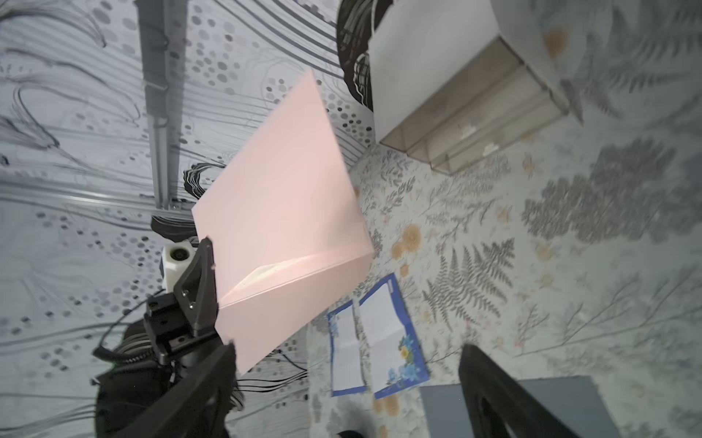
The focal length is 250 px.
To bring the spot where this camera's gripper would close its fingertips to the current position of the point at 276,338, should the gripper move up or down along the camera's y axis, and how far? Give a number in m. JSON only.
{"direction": "down", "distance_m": 0.029}

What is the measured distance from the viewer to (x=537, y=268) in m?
0.27

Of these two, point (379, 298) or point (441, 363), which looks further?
point (379, 298)

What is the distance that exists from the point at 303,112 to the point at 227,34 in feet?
1.14

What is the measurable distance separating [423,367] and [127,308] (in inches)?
27.32

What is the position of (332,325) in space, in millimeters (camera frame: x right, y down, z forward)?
(-39, 251, 619)

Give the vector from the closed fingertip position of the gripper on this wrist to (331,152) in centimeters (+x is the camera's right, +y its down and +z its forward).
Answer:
(-1.0, -8.8, 5.2)

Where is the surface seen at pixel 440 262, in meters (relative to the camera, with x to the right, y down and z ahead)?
(0.143, 0.062, 0.378)

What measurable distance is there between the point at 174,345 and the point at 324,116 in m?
0.25

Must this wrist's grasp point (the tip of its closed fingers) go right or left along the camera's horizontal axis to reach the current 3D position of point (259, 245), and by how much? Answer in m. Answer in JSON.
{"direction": "left", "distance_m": 0.072}

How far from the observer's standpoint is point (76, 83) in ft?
1.36

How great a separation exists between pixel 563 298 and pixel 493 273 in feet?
0.23

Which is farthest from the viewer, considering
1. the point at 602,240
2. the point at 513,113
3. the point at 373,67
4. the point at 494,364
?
the point at 373,67

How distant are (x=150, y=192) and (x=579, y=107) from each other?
2.939 ft

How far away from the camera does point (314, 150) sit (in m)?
0.15

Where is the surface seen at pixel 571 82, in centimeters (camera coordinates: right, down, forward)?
(24.4, -13.9, 26.7)

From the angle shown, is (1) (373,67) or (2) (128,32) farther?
(2) (128,32)

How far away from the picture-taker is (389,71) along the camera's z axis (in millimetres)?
310

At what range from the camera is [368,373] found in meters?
0.48

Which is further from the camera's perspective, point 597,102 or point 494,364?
point 597,102

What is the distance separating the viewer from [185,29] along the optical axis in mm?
373

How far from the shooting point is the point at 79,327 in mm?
546

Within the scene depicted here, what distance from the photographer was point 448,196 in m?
0.38

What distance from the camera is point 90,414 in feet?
1.66

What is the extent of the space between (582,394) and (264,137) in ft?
1.17

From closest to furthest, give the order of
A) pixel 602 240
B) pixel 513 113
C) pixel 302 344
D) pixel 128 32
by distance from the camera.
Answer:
pixel 602 240 → pixel 513 113 → pixel 128 32 → pixel 302 344

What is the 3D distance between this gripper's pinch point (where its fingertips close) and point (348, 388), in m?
0.52
